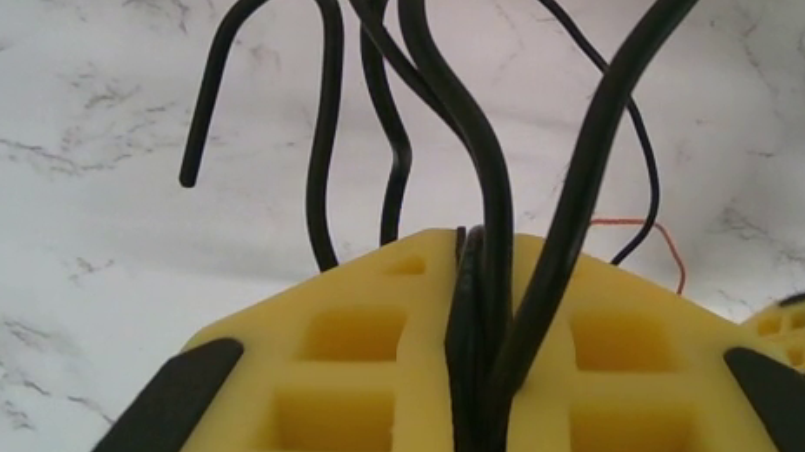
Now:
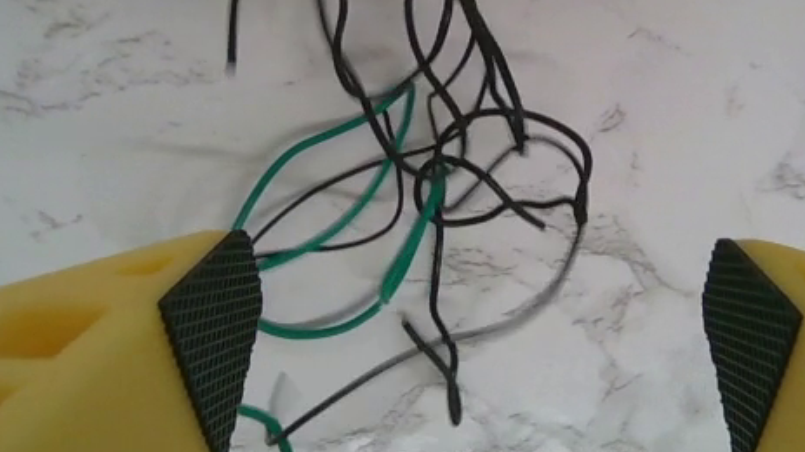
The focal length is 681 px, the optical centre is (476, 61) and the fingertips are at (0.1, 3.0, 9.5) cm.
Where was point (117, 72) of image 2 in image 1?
[145, 136]
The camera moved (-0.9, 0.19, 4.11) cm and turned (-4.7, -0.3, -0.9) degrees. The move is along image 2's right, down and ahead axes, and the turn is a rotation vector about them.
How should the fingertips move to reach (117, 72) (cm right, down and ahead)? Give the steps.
In image 1: (145, 136)
Lens distortion: small
With the camera's turn undone = (145, 136) rotated by (4.7, 0.3, 0.9) degrees = (150, 75)
Disparity in x = 150 - 117 = 33 px
Pixels from centre = 150 - 476 = -326 px
Depth = (focal length * move right - pixels from centre * move ahead) / disparity = (681 * (-0.9) - (-326) * 4.11) / 33 = (-612.9 - (-1339.86)) / 33 = 726.96 / 33 = 22.0 cm
Right of the camera = (x - centre x) * depth / focal length = (117 - 476) * 22.0 / 681 = -11.6 cm
Down from the camera = (y - centre y) * depth / focal length = (72 - 61) * 22.0 / 681 = 0.4 cm
From the fingertips = (right, down, depth) - fingertips = (-11.6, 0.4, 22.0) - (0.1, 3.0, 9.5) = (-11.7, -2.6, 12.5) cm
Between the fingers? no
